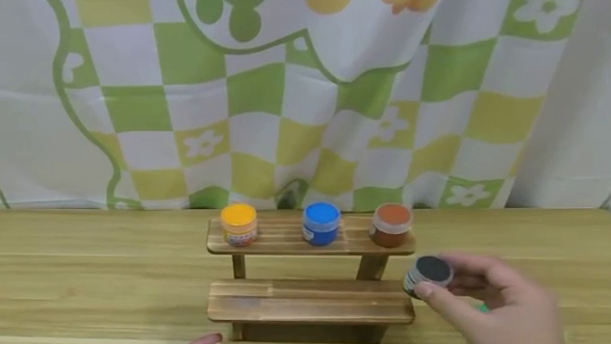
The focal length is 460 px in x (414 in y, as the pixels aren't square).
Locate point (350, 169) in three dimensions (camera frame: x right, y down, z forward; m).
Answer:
(0.059, -0.003, 0.650)

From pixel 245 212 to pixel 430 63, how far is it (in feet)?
0.929

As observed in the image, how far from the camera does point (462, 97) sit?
1.971 feet

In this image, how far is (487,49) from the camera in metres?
0.559

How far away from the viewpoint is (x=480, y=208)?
726 millimetres

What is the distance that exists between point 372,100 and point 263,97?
5.00 inches

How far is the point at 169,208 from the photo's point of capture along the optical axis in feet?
2.284

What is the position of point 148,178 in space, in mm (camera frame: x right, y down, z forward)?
(-216, 8, 622)

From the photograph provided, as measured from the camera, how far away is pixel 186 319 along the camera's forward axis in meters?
0.536

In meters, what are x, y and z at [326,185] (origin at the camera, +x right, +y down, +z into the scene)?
(0.027, 0.021, 0.665)

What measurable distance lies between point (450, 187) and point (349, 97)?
0.242 metres

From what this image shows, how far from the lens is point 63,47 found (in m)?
0.487

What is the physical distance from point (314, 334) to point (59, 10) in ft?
1.459

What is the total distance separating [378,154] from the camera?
2.089 feet

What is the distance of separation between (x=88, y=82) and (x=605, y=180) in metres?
0.683

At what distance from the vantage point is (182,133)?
0.578m

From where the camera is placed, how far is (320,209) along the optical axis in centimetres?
43.4
